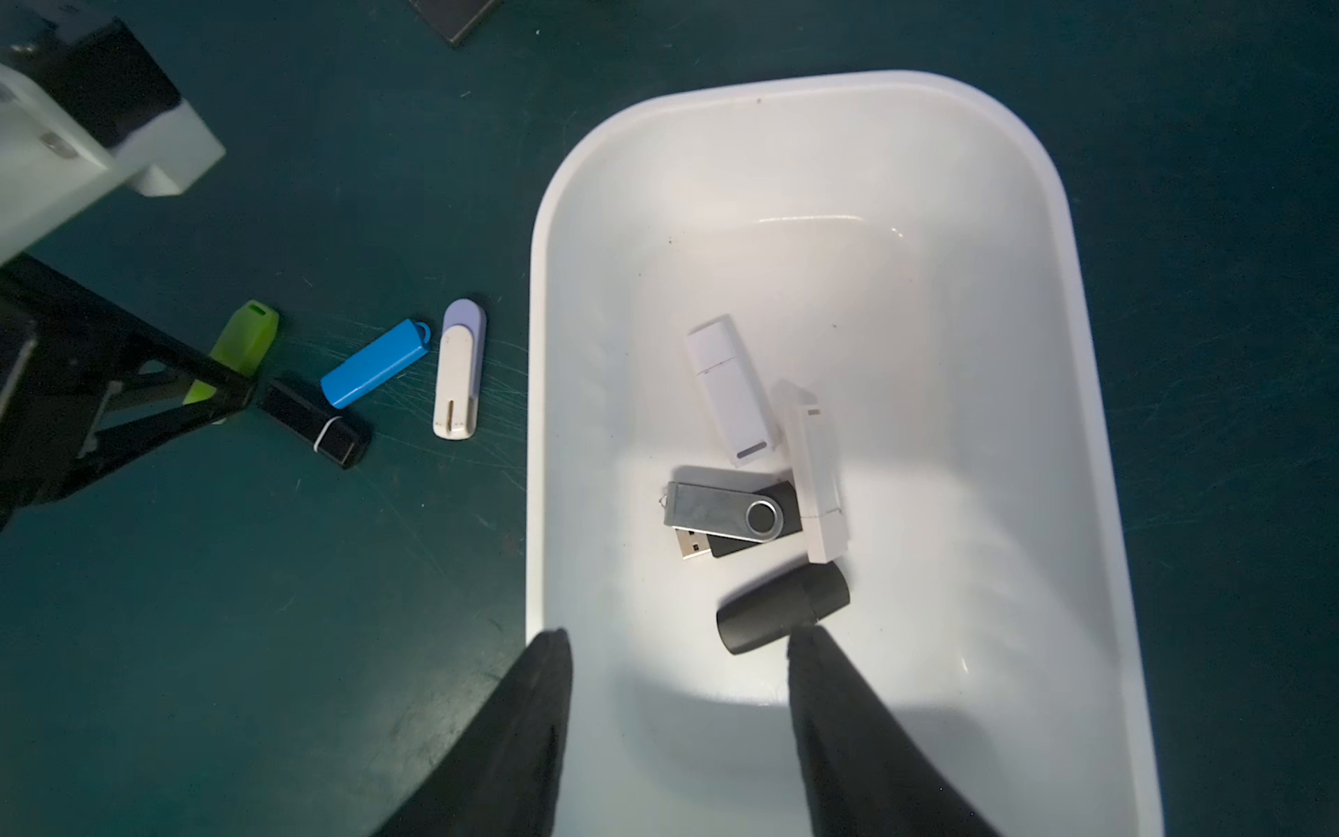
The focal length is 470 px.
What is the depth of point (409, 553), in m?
0.218
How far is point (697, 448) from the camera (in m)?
0.208
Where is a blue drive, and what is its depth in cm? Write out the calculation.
Position in the image: (402, 344)
Edge pixels: (326, 396), (429, 327)
Size in pixels = √((429 - 326)² + (396 - 327)²) = 124 px
Real size ≈ 5.7 cm
Depth = focal length × real size / size in pixels = 470 × 5.7 / 124 = 21.6 cm
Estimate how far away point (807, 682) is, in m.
0.085
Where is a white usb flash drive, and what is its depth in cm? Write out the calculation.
Position in the image: (713, 350)
Edge pixels: (703, 325), (758, 457)
Size in pixels = √((758 - 703)² + (457 - 325)²) = 143 px
Real size ≈ 6.0 cm
Depth = focal length × real size / size in pixels = 470 × 6.0 / 143 = 19.7 cm
